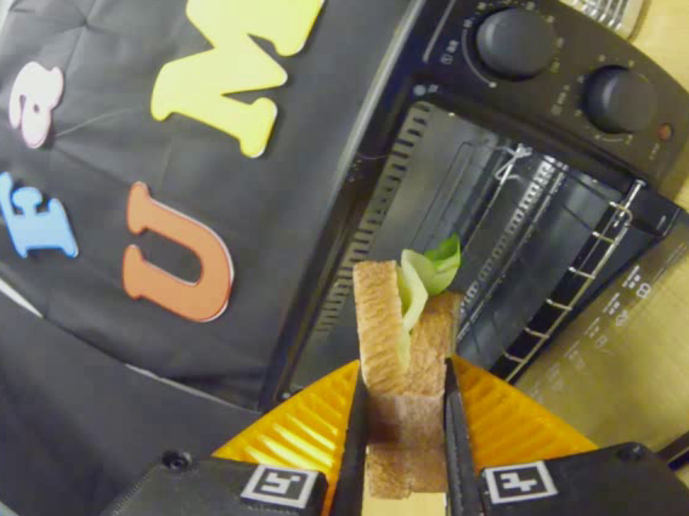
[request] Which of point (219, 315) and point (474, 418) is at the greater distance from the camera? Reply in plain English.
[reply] Point (219, 315).
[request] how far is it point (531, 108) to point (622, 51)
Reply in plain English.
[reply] It comes to 6.2 cm.
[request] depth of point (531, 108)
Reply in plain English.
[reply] I'd say 14.1 cm.
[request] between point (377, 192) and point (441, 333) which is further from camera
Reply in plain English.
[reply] Point (377, 192) is further.
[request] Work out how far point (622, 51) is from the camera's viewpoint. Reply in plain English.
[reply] It's 12.0 cm away.
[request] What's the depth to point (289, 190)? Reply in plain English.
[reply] 65.8 cm from the camera.
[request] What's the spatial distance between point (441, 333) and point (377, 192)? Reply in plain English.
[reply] They're about 8.0 cm apart.
